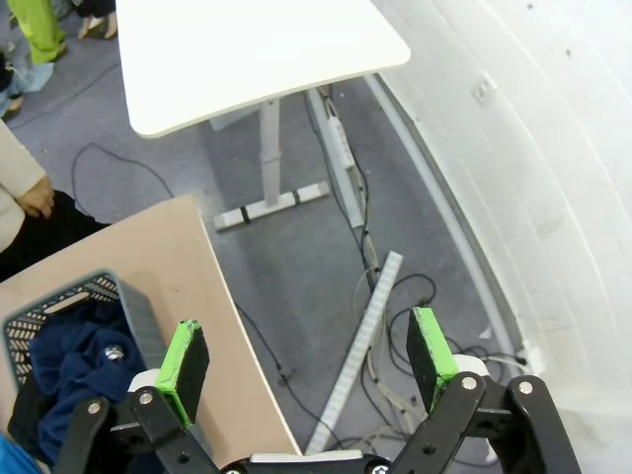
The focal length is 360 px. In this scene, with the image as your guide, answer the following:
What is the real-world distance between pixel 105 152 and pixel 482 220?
5.850 feet

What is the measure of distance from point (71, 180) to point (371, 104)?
5.084 ft

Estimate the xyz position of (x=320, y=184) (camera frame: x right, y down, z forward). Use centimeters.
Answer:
(2.3, -27.7, 155.2)

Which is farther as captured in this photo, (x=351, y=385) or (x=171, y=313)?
(x=351, y=385)

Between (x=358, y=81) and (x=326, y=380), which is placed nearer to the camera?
(x=326, y=380)

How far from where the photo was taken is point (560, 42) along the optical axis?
0.709 meters

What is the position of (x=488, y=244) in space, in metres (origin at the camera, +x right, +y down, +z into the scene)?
(0.762, -0.016, 1.464)

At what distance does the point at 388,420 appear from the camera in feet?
4.430

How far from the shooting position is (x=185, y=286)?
521mm

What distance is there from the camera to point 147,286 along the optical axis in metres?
0.515

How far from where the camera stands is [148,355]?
0.388 meters

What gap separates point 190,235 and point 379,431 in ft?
3.930

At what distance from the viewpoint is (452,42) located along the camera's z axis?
1.134 m

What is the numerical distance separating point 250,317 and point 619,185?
136.3cm

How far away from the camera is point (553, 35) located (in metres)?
0.718

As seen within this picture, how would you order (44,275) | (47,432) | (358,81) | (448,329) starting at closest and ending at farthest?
(47,432) < (44,275) < (448,329) < (358,81)

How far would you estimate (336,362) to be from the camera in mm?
1394

